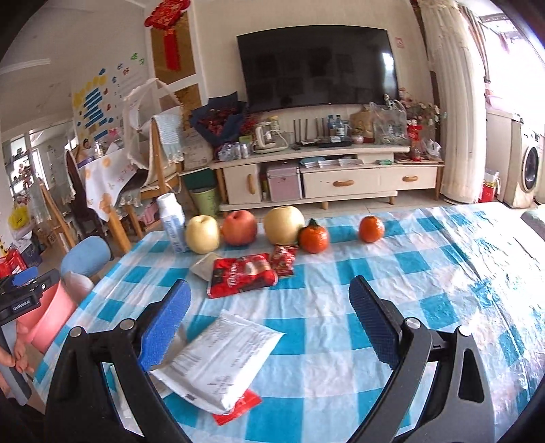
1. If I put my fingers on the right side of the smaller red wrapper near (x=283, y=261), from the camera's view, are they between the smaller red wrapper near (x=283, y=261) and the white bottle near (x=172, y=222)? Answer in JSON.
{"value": "no"}
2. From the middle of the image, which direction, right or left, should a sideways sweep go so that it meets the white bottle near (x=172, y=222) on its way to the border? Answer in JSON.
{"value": "left"}
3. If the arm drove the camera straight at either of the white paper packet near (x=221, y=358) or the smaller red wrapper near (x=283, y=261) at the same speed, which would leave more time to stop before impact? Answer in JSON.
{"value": "the smaller red wrapper"}
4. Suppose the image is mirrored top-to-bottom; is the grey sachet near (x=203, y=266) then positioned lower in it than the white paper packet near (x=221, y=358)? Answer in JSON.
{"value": "yes"}
